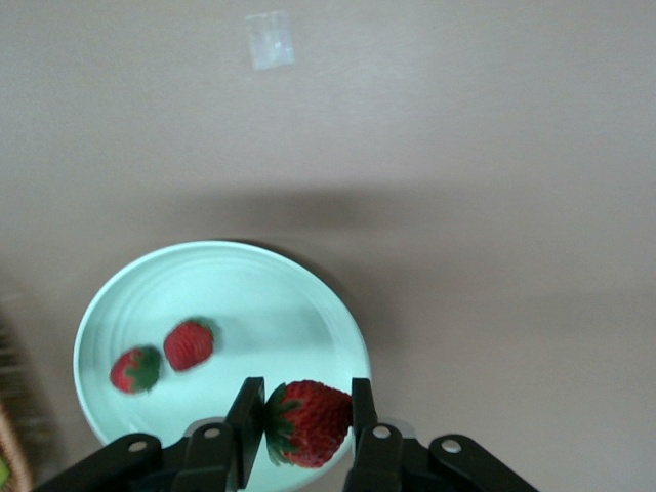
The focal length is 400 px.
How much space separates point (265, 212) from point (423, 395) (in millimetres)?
182

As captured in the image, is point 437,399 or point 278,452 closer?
point 278,452

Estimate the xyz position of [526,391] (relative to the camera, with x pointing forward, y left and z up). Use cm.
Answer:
(30.5, -15.1, -10.9)

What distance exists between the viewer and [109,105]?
0.244 m

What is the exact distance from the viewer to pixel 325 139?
0.253 meters

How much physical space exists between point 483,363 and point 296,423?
0.660 ft

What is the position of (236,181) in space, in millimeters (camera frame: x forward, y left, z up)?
(259, 62, 45)

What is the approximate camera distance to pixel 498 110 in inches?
9.82

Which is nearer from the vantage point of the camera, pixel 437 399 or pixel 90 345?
pixel 90 345

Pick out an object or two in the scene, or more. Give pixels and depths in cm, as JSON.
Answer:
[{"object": "red strawberry", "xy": [309, 422], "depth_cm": 14.3}, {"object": "pale mint-green plate", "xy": [256, 297], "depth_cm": 27.6}]

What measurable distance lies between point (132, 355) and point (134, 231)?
84 mm

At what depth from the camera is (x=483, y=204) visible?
0.265 meters

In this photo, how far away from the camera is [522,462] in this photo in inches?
12.70

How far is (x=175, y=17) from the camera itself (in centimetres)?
23.2

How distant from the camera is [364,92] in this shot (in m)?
0.246

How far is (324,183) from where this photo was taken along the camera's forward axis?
0.854 feet

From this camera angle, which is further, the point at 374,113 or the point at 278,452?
the point at 374,113

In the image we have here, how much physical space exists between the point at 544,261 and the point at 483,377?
9.8 cm
